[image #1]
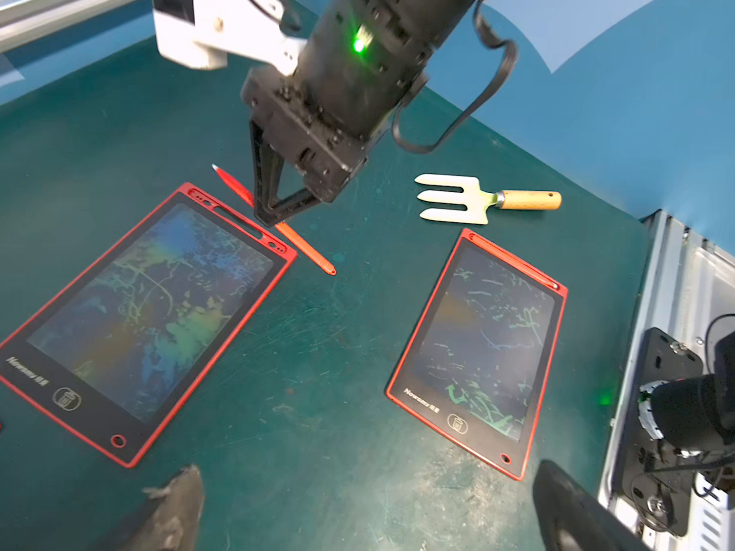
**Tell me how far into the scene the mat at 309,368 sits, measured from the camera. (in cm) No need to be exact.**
It's roughly 30 centimeters from the lens.

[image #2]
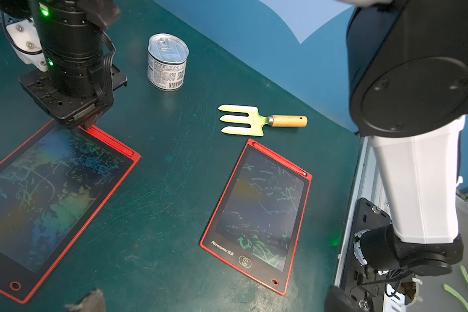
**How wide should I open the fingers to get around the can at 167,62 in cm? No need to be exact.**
It measures about 7 centimeters.

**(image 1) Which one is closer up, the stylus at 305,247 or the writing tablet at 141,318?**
Closer: the writing tablet

